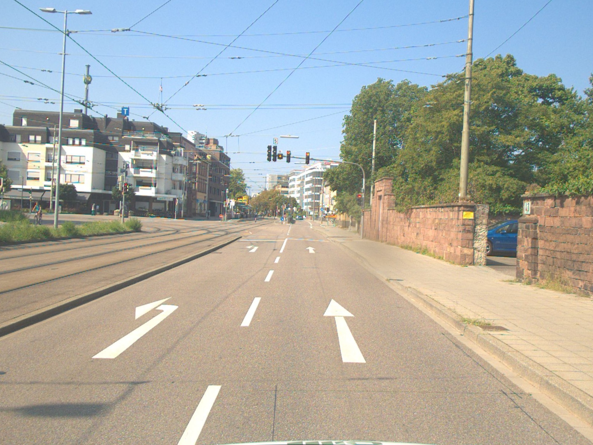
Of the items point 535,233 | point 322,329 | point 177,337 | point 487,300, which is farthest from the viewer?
point 535,233

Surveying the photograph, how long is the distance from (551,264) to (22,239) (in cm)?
1913

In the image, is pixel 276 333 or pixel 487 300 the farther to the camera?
pixel 487 300

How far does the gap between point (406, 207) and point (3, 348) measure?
2281cm

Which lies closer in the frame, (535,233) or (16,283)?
(16,283)

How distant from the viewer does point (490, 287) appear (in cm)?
1332

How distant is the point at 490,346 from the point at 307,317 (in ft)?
10.2

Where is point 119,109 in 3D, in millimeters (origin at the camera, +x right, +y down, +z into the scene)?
(-7355, -4476, 24891)

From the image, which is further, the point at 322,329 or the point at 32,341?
the point at 322,329

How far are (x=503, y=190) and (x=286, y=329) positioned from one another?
32.6m

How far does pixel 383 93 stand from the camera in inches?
2172

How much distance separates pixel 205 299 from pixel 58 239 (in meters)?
17.4

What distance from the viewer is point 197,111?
2500 centimetres

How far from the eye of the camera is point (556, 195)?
42.4 feet

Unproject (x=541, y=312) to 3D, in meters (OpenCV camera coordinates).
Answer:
(3.96, 1.38, 9.62)

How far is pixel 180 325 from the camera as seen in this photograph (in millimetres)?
8733

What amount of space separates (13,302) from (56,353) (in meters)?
3.73

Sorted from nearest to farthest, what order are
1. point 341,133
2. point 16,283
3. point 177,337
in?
1. point 177,337
2. point 16,283
3. point 341,133

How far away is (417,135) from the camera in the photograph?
49.3 m

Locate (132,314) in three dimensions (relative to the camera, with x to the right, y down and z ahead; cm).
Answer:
(-264, 141, 963)

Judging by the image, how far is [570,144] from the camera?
133 ft

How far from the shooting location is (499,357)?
6.80m

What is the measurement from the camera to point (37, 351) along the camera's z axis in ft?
22.7
